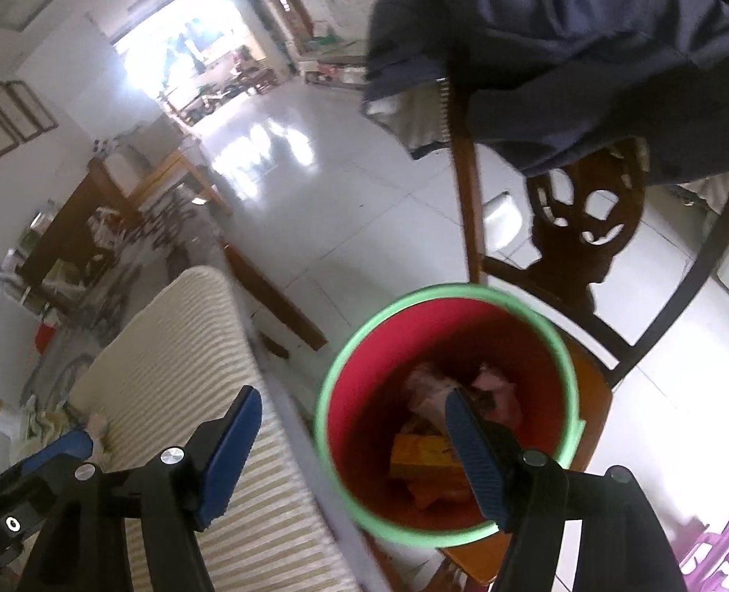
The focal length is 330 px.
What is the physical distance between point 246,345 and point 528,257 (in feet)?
3.511

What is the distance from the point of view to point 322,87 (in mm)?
2983

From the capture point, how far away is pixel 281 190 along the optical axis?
1.926 m

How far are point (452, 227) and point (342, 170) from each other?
842 mm

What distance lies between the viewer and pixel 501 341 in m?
0.333

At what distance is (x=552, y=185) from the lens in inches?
13.60

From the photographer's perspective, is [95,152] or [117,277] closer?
[117,277]

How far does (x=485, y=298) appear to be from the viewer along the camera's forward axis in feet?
0.988

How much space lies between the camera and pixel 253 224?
1.821 metres

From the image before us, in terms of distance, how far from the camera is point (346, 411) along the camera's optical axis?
334 mm

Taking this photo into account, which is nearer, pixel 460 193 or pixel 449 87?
pixel 449 87

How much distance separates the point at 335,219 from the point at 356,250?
272mm

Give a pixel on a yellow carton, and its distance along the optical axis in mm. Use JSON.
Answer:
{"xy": [418, 452], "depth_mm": 367}

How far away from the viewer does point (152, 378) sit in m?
0.303

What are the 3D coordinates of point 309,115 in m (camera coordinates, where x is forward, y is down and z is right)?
(2.563, -1.620, -0.478)

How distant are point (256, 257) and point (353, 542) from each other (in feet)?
5.218

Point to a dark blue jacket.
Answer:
[590, 56]

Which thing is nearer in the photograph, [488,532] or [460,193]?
[488,532]

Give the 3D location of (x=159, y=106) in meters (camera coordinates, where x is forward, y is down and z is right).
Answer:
(2.564, -2.101, -2.198)

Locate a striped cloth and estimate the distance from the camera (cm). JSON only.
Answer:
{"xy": [185, 377], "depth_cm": 28.4}
